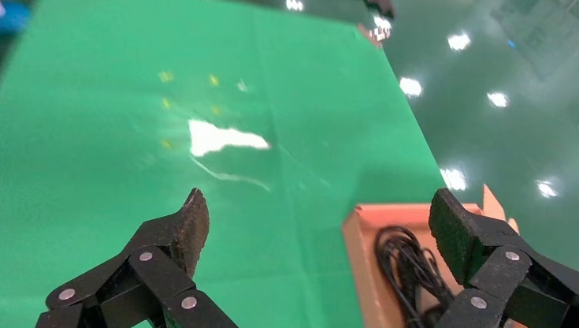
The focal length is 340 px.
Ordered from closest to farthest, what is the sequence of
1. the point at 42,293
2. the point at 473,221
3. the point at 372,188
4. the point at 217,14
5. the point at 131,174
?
the point at 473,221
the point at 42,293
the point at 131,174
the point at 372,188
the point at 217,14

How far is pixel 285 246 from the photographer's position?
372 millimetres

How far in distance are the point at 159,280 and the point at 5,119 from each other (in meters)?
0.402

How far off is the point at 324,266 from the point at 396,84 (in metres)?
0.393

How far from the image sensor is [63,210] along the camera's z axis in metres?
0.332

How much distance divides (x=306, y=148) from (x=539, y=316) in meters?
0.382

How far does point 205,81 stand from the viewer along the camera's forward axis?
1.628 ft

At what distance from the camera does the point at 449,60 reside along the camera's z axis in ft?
6.505

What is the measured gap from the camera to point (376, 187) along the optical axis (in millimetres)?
458

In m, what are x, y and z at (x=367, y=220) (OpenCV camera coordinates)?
(0.089, 0.065, 0.390)

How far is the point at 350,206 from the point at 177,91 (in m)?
0.276

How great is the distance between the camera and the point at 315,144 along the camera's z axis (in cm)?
47.6

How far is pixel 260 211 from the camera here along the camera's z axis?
389mm

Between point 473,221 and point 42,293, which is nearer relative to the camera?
point 473,221

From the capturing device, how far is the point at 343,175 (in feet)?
1.493

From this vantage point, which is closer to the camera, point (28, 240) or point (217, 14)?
point (28, 240)

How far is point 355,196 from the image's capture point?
438 mm

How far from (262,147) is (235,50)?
0.203 metres

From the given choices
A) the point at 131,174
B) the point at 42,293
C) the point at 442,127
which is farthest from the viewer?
the point at 442,127

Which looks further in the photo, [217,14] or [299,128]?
[217,14]

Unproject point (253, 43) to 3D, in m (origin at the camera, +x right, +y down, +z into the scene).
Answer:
(-0.060, -0.200, 0.582)

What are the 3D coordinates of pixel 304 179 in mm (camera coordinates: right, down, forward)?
(19, 20, 434)

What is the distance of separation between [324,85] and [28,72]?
0.399 meters
